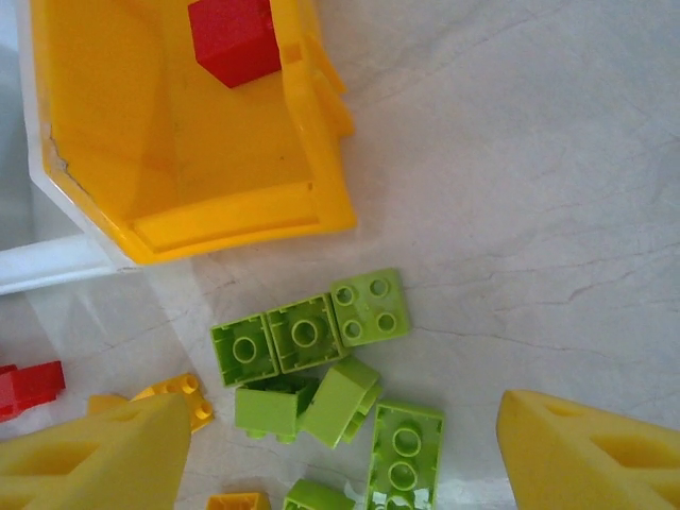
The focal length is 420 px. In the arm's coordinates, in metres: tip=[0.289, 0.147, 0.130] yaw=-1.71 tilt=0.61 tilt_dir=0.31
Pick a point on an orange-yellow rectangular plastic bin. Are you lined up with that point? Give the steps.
Orange-yellow rectangular plastic bin: pixel (185, 165)
Going straight down, the gripper lands at: (410, 346)
Error right in the image ~ -0.126 m
Error up in the image ~ 0.101 m
Image right, in the arm's axes = (cos(yaw), sin(yaw)) = (cos(-1.71), sin(-1.71)) = (-0.139, -0.990)
Image up, in the arm's axes = (-sin(yaw), cos(yaw)) = (0.990, -0.139)
Move = error right * image right + error up * image up = -0.126 * (-0.139, -0.990) + 0.101 * (0.990, -0.139) = (0.118, 0.111) m
Goal = tip + move = (0.289, 0.147) + (0.118, 0.111) = (0.407, 0.258) m
Length of the move = sqrt(0.118**2 + 0.111**2) = 0.162 m
Lined up (within 0.02 m)? 0.162 >= 0.02, so no
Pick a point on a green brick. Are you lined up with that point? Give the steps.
Green brick: pixel (351, 390)
Going straight down, the gripper lands at: (410, 346)
Error right in the image ~ -0.022 m
Error up in the image ~ -0.016 m
Image right, in the arm's axes = (cos(yaw), sin(yaw)) = (cos(-1.71), sin(-1.71)) = (-0.139, -0.990)
Image up, in the arm's axes = (-sin(yaw), cos(yaw)) = (0.990, -0.139)
Move = error right * image right + error up * image up = -0.022 * (-0.139, -0.990) + (-0.016) * (0.990, -0.139) = (-0.013, 0.024) m
Goal = tip + move = (0.289, 0.147) + (-0.013, 0.024) = (0.276, 0.171) m
Length of the move = sqrt((-0.013)**2 + 0.024**2) = 0.027 m
Lined up (within 0.02 m)? 0.027 >= 0.02, so no
